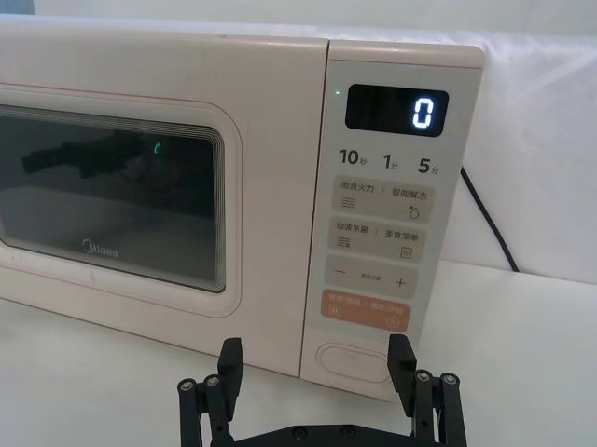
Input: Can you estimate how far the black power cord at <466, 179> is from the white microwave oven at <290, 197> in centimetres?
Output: 34.0 cm
